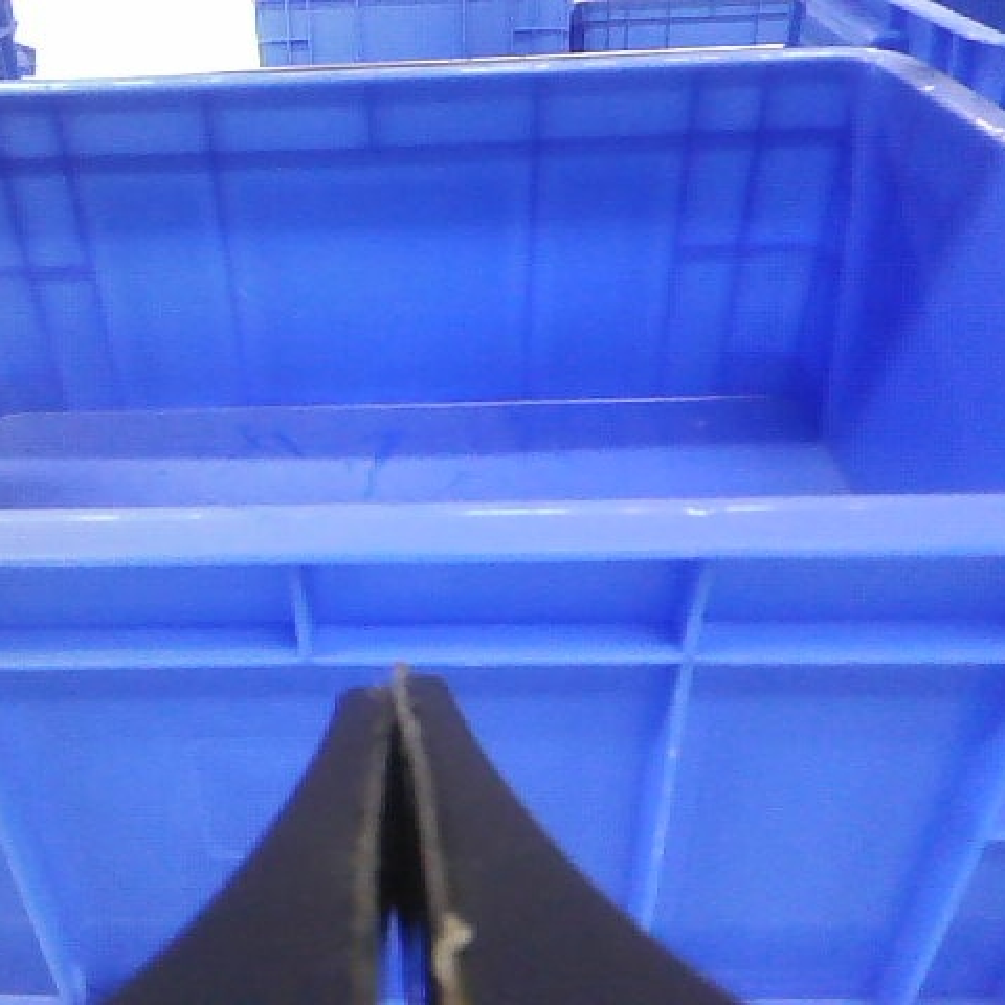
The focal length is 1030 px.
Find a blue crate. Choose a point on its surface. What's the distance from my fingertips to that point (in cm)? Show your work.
Where the fingertips would meet: pixel (401, 761), depth ≈ 11.7 cm
Blue crate: pixel (377, 36), depth ≈ 141.1 cm
Ahead = object depth - fingertip depth = 141.1 - 11.7 = 129.4 cm
Right of the fingertips ≈ 0.1 cm
Down from the fingertips ≈ -63.3 cm
Straight-line distance = √(ahead² + right² + down²) = √(129.4² + 0.1² + (-63.3)²) = 144.1 cm
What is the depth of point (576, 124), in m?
0.434
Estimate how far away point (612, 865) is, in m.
0.227
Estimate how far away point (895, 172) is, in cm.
39.6
